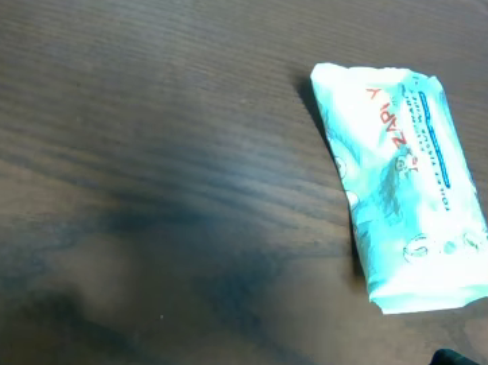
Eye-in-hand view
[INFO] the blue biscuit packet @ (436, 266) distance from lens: 181 millimeters.
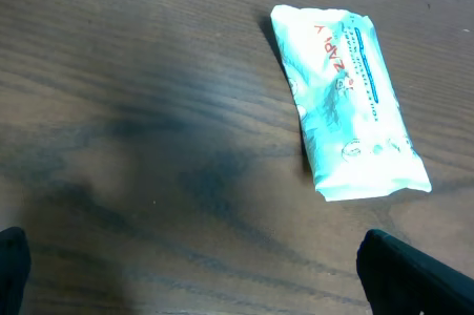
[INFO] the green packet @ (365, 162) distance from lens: 181 millimeters.
